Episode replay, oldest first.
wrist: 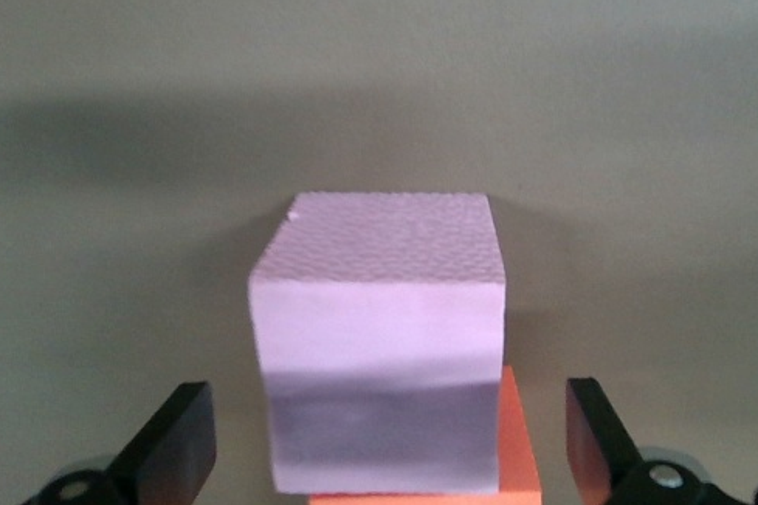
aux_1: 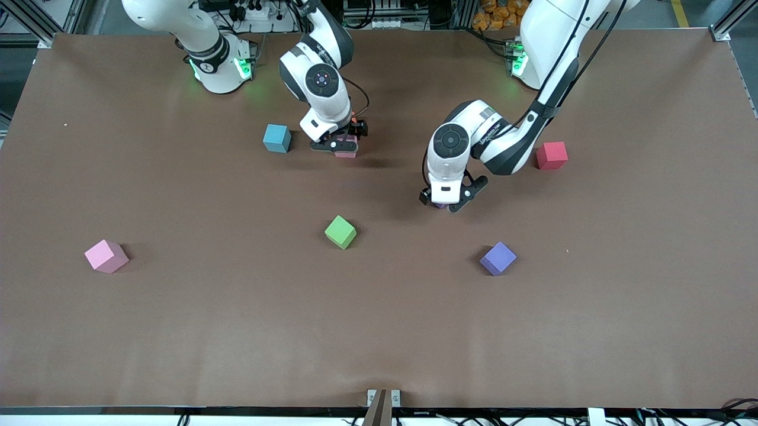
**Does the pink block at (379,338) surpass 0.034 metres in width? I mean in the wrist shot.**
Yes.

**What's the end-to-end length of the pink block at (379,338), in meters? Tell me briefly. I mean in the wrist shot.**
Looks like 0.082 metres.

